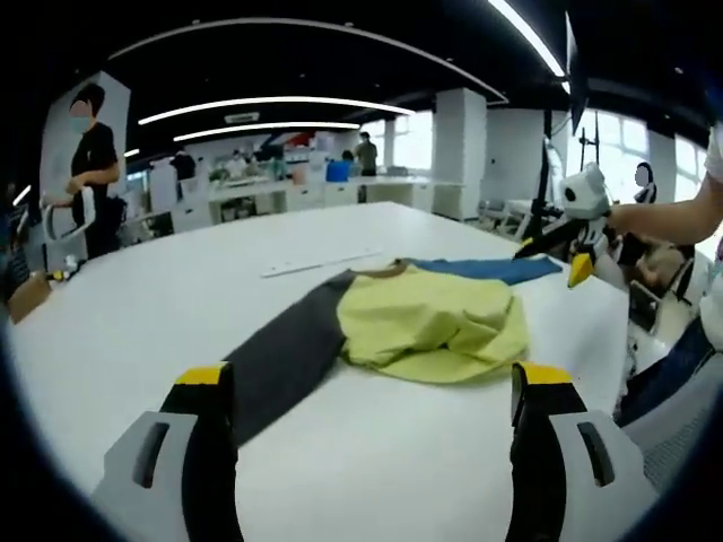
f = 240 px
Prompt: Of the garment @ <435, 322> and pixel <377, 85>, which sits deeper in the scene? Reply in plain English.
Response: Of the garment @ <435, 322> and pixel <377, 85>, the more distant from the viewpoint is pixel <377, 85>.

Prompt: Okay, pixel <510, 123> versus pixel <480, 435>: which one's closer to the camera? Reply in plain English.
Response: Pixel <510, 123> and pixel <480, 435> differ in depth, and the closer of them is pixel <480, 435>.

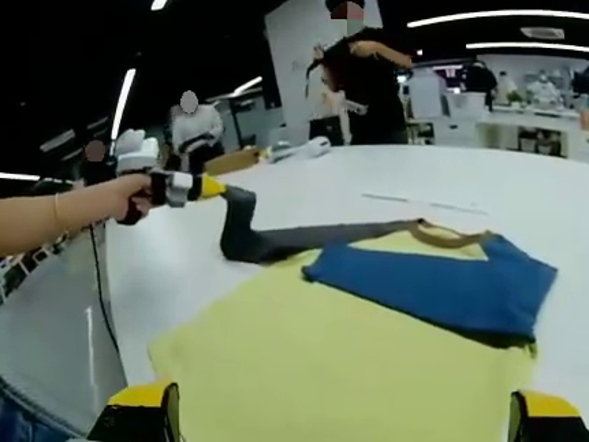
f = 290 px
Prompt: Of pixel <330, 212> and the yellow template @ <324, 411>, which sits deeper in the scene? Reply in plain English.
Response: Of pixel <330, 212> and the yellow template @ <324, 411>, the more distant from the viewpoint is pixel <330, 212>.

Prompt: Okay, the garment @ <433, 285> versus the dark sleeve @ <245, 229>: which one's closer to the camera? Reply in plain English.
Response: The garment @ <433, 285> and the dark sleeve @ <245, 229> differ in depth, and the closer of them is the garment.

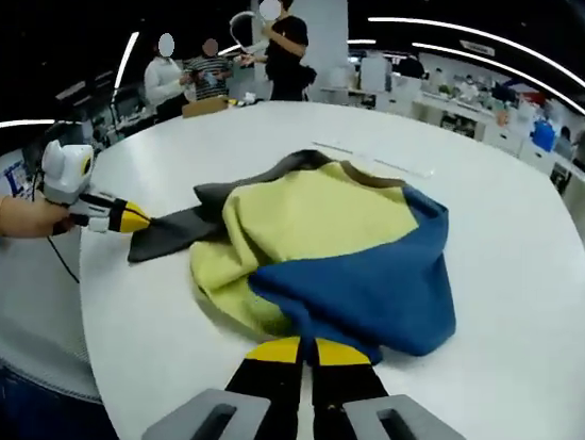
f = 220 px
Prompt: Of the yellow panel @ <291, 221> and the blue panel @ <366, 279>, which sits deeper in the scene? Reply in plain English.
Response: Of the yellow panel @ <291, 221> and the blue panel @ <366, 279>, the more distant from the viewpoint is the yellow panel.

Prompt: Okay, the grey sleeve @ <180, 231> versus pixel <182, 339>: which one's closer to the camera? Reply in plain English.
Response: The grey sleeve @ <180, 231> and pixel <182, 339> differ in depth, and the closer of them is pixel <182, 339>.

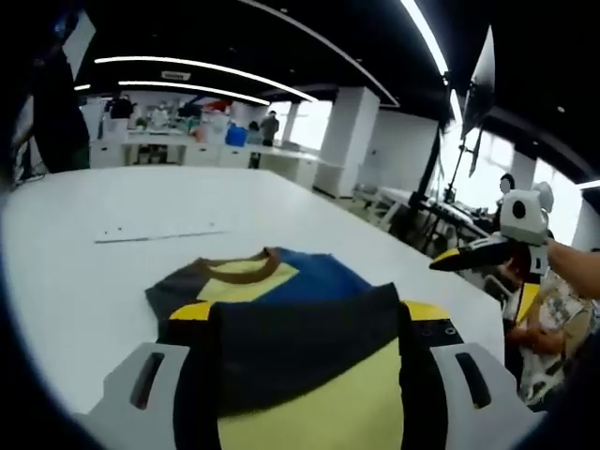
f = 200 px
Prompt: Of the thin pale strip @ <155, 233> and pixel <369, 85>, which sits deeper in the scene? Reply in plain English.
Response: Of the thin pale strip @ <155, 233> and pixel <369, 85>, the more distant from the viewpoint is pixel <369, 85>.

Prompt: Okay, pixel <160, 221> versus pixel <377, 384>: which one's closer to the camera? Reply in plain English.
Response: Pixel <160, 221> and pixel <377, 384> differ in depth, and the closer of them is pixel <377, 384>.

